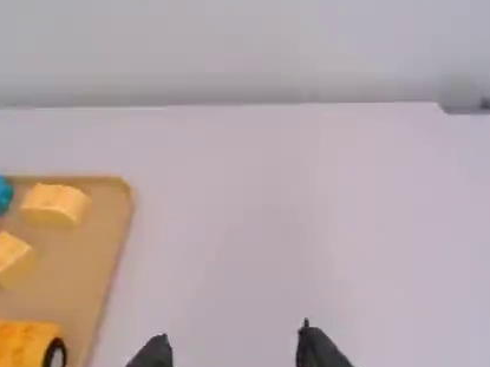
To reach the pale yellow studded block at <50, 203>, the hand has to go left.
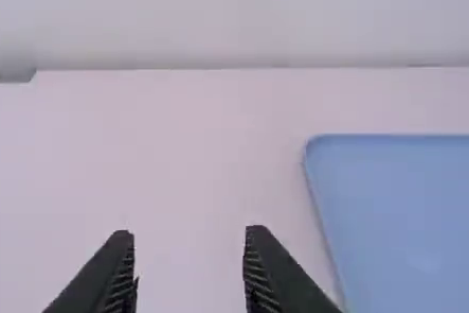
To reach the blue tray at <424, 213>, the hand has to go right.
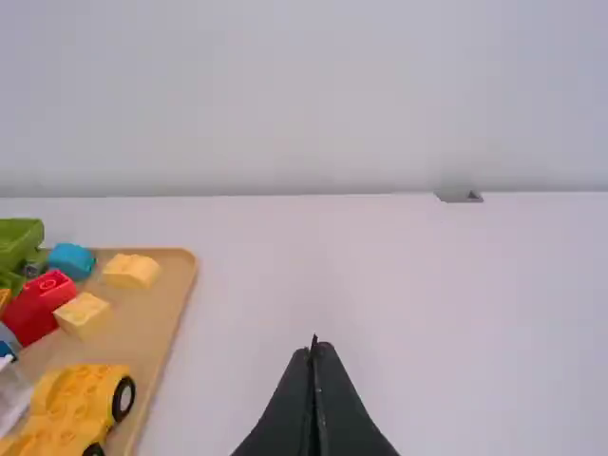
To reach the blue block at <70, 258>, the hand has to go left.
